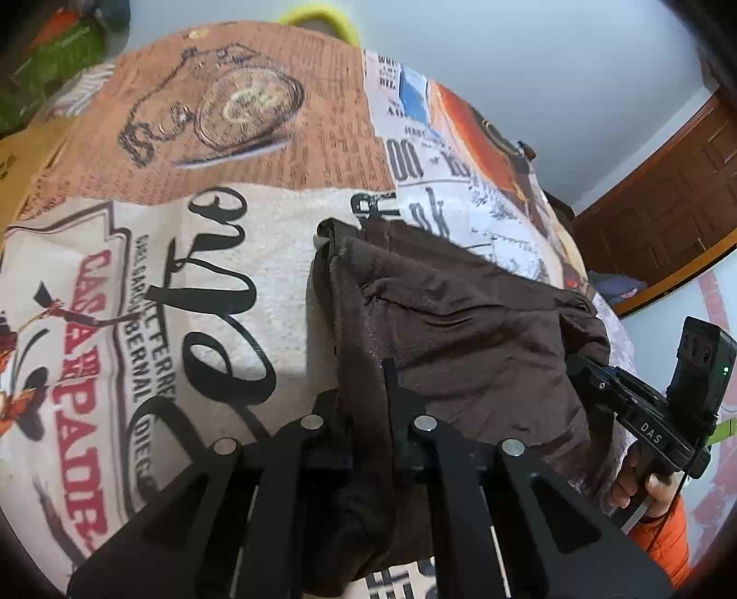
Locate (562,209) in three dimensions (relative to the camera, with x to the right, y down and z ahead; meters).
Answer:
(1.531, -0.697, 1.802)

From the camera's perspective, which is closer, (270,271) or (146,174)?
(270,271)

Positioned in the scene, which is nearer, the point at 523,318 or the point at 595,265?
the point at 523,318

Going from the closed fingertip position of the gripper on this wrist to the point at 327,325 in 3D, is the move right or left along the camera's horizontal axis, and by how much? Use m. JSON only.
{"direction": "left", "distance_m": 0.022}

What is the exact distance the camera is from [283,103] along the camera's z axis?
24.9 centimetres

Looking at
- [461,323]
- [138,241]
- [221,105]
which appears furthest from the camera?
[221,105]

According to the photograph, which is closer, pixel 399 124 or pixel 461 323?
pixel 461 323

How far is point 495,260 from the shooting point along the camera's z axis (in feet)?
0.717

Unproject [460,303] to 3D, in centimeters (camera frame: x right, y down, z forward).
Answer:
(5.2, 0.3, 15.6)

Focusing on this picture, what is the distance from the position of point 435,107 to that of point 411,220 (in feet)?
0.962

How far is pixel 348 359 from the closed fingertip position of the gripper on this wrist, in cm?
2.9

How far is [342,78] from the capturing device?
1.025 feet

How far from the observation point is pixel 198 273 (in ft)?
0.507

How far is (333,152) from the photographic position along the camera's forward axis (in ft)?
0.810

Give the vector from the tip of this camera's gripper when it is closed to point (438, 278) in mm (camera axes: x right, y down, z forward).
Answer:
(39, -45, 27)

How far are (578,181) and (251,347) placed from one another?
229.4 cm

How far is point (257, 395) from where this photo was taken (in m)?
0.119

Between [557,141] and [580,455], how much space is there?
181.7 cm

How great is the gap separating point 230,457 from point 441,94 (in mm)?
537

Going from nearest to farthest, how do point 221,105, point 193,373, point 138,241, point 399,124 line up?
point 193,373, point 138,241, point 221,105, point 399,124

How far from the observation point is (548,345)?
0.163 metres

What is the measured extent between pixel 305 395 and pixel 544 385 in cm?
14.5

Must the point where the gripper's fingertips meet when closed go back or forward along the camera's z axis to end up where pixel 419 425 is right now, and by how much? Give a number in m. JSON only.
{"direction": "back", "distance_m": 0.054}

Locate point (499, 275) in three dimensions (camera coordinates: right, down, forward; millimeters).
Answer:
(94, -16, 190)

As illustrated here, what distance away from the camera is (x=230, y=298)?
0.479 feet

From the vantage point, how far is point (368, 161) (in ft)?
0.832

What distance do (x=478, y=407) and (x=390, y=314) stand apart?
0.070 m
